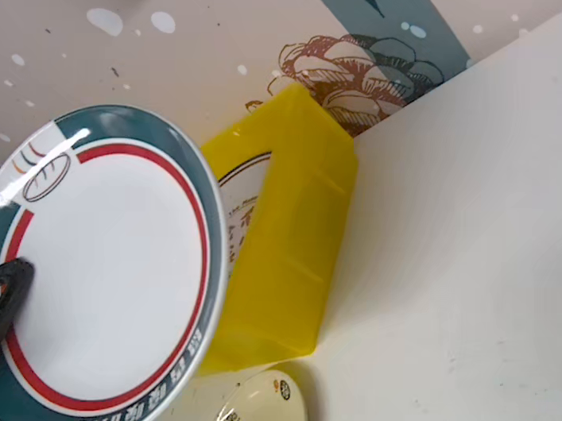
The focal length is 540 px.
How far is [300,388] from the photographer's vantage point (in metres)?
0.443

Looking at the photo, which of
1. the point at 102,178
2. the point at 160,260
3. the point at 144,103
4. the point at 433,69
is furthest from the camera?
the point at 144,103

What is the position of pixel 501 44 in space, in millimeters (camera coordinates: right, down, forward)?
(213, -150, 497)

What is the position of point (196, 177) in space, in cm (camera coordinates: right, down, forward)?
(-4.4, -1.6, 34.7)

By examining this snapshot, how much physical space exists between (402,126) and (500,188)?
0.580 ft

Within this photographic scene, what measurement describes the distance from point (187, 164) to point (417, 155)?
0.775 ft

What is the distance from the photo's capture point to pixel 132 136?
38.2cm

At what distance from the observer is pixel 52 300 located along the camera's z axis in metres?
0.397

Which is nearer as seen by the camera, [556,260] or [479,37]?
[556,260]

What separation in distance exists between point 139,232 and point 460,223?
0.746ft

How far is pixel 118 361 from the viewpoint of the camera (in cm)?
35.9

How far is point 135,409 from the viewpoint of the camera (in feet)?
1.083

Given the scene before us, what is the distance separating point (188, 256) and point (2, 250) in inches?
5.67

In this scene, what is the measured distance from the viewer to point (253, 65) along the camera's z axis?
2.037ft

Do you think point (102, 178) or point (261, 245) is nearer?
point (102, 178)

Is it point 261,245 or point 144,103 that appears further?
point 144,103

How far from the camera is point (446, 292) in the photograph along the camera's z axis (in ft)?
1.251

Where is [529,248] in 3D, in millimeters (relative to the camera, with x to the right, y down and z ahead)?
(169, 23, 338)

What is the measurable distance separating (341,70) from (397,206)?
17.1 cm

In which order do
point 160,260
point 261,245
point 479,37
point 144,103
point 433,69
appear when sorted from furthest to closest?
point 144,103
point 433,69
point 479,37
point 261,245
point 160,260

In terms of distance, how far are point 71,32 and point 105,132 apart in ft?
1.024

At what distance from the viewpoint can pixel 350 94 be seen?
60.3 cm

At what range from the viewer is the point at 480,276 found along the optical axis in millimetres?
361
